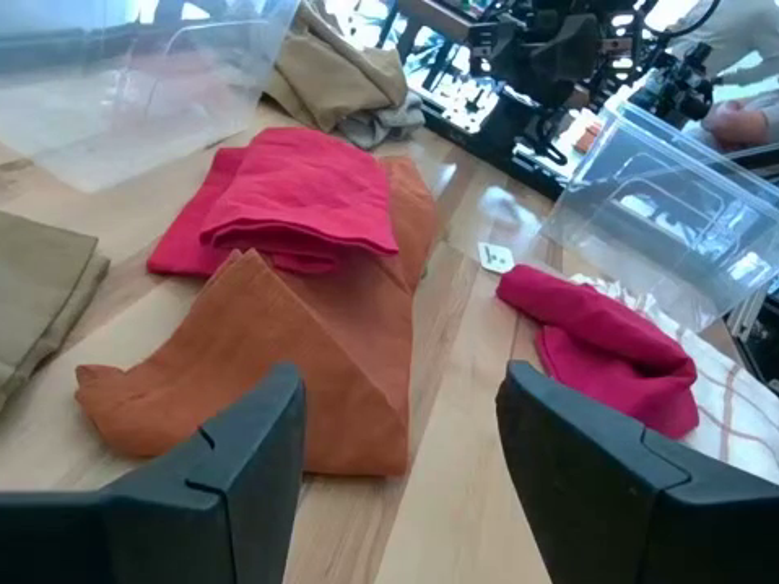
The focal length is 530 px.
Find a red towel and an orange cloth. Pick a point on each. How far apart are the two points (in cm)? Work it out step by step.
Red towel: at (290, 200), depth ≈ 32.6 cm
Orange cloth: at (348, 306), depth ≈ 31.1 cm
Difference across the image ≈ 7.5 cm
Depth difference = 32.6 - 31.1 = 1.5 cm
Total distance = √(difference across the image² + depth difference²) = √(7.5² + 1.5²) = 7.6 cm
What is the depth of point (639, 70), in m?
0.543
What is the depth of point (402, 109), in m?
0.621
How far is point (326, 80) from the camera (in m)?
0.563
